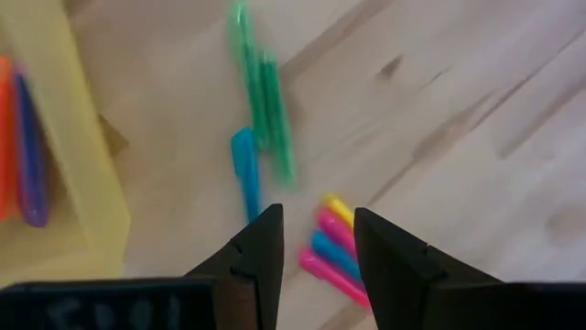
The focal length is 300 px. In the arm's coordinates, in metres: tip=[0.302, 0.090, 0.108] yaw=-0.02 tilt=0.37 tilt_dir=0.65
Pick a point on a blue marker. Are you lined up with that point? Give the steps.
Blue marker: pixel (243, 140)
Going straight down, the gripper lands at: (269, 179)
Offset right in the picture ≈ -0.018 m
Offset up in the picture ≈ 0.027 m
Picture right, in the arm's axes = (cos(yaw), sin(yaw)) = (cos(-0.02), sin(-0.02)) = (1.000, -0.020)
Picture up, in the arm's axes = (-sin(yaw), cos(yaw)) = (0.020, 1.000)
Move = offset right · picture right + offset up · picture up = -0.018 · (1.000, -0.020) + 0.027 · (0.020, 1.000) = (-0.017, 0.027) m
New position = tip + move = (0.302, 0.090) + (-0.017, 0.027) = (0.285, 0.117) m
Length of the move = √((-0.017)² + 0.027²) = 0.032 m
Lined up (within 0.02 m)? 0.032 ≥ 0.02, so no
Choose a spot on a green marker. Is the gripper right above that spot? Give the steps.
Green marker: pixel (284, 157)
Going straight down, the gripper lands at: (269, 179)
Offset right in the picture ≈ 0.010 m
Offset up in the picture ≈ 0.015 m
Picture right, in the arm's axes = (cos(yaw), sin(yaw)) = (cos(-0.02), sin(-0.02)) = (1.000, -0.020)
Picture up, in the arm's axes = (-sin(yaw), cos(yaw)) = (0.020, 1.000)
Move = offset right · picture right + offset up · picture up = 0.010 · (1.000, -0.020) + 0.015 · (0.020, 1.000) = (0.010, 0.015) m
New position = tip + move = (0.302, 0.090) + (0.010, 0.015) = (0.312, 0.105) m
Length of the move = √(0.010² + 0.015²) = 0.018 m
Lined up (within 0.02 m)? 0.018 < 0.02, so yes
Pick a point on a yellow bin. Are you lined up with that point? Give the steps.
Yellow bin: pixel (71, 250)
Going straight down, the gripper lands at: (269, 179)
Offset right in the picture ≈ -0.121 m
Offset up in the picture ≈ -0.039 m
Picture right, in the arm's axes = (cos(yaw), sin(yaw)) = (cos(-0.02), sin(-0.02)) = (1.000, -0.020)
Picture up, in the arm's axes = (-sin(yaw), cos(yaw)) = (0.020, 1.000)
Move = offset right · picture right + offset up · picture up = -0.121 · (1.000, -0.020) + (-0.039) · (0.020, 1.000) = (-0.122, -0.037) m
New position = tip + move = (0.302, 0.090) + (-0.122, -0.037) = (0.180, 0.053) m
Length of the move = √((-0.122)² + (-0.037)²) = 0.127 m
Lined up (within 0.02 m)? 0.127 ≥ 0.02, so no
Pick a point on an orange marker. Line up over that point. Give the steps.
Orange marker: pixel (11, 159)
Going straight down, the gripper lands at: (269, 179)
Offset right in the picture ≈ -0.141 m
Offset up in the picture ≈ 0.018 m
Picture right, in the arm's axes = (cos(yaw), sin(yaw)) = (cos(-0.02), sin(-0.02)) = (1.000, -0.020)
Picture up, in the arm's axes = (-sin(yaw), cos(yaw)) = (0.020, 1.000)
Move = offset right · picture right + offset up · picture up = -0.141 · (1.000, -0.020) + 0.018 · (0.020, 1.000) = (-0.141, 0.021) m
New position = tip + move = (0.302, 0.090) + (-0.141, 0.021) = (0.161, 0.111) m
Length of the move = √((-0.141)² + 0.021²) = 0.143 m
Lined up before moving (within 0.02 m)? 0.143 ≥ 0.02, so no
